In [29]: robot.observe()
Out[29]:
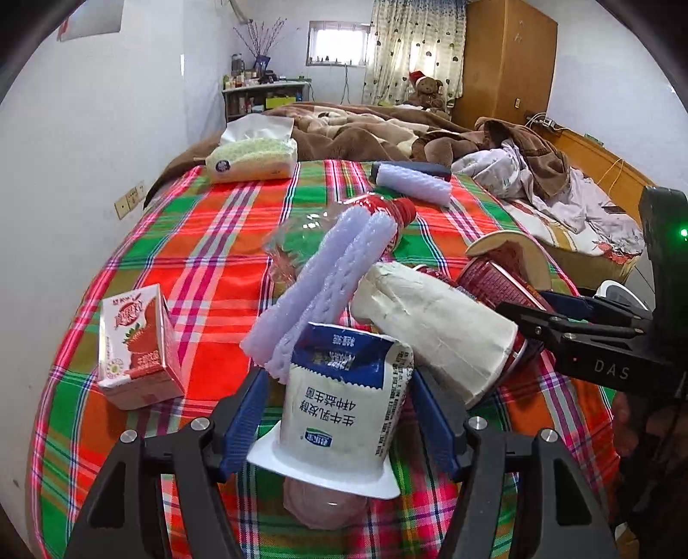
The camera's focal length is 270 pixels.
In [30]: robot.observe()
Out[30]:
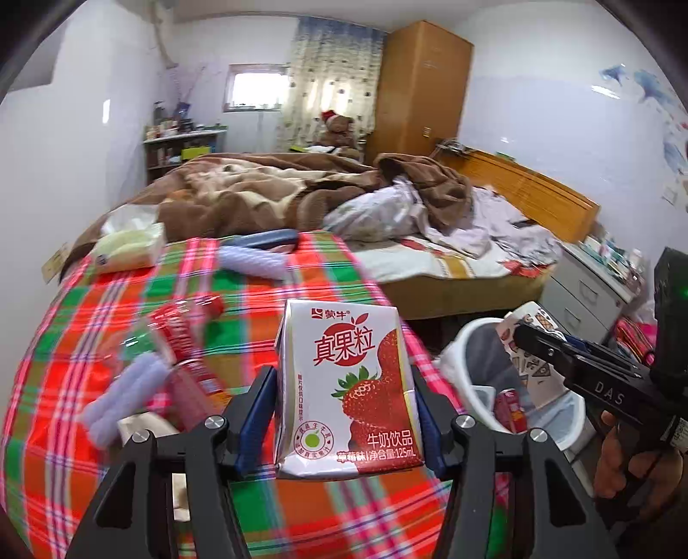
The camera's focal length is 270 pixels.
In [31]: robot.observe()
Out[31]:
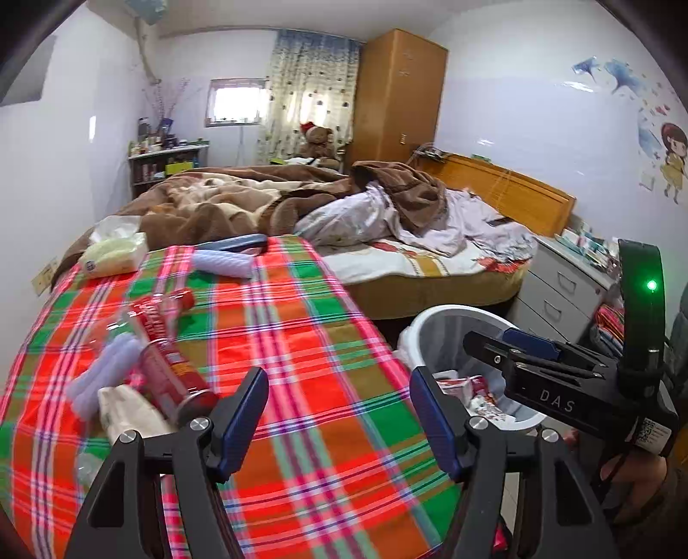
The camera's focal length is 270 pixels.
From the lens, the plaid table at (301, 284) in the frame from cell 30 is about 15.1 in away.
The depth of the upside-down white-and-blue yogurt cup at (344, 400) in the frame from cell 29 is 3.5 in.
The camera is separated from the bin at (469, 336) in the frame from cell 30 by 13.5 in.
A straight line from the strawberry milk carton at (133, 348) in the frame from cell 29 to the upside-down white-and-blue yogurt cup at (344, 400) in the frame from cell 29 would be 4.9 in long.
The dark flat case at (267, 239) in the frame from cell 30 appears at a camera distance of 17.1 in.
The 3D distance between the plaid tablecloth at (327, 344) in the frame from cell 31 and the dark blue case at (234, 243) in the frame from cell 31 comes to 11.1 in.
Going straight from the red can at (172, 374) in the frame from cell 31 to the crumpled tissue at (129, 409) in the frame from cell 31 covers 2.6 in.
